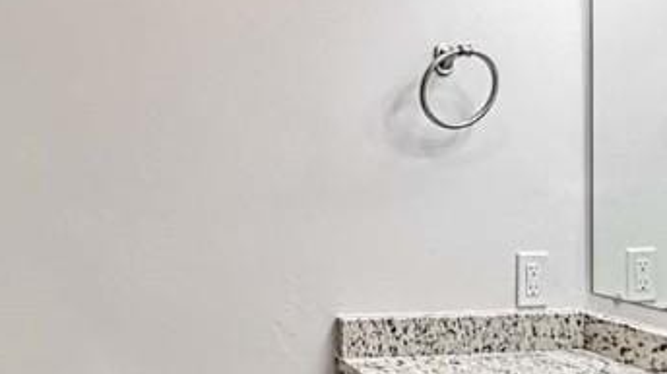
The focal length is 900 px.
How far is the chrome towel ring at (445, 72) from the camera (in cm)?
191.6
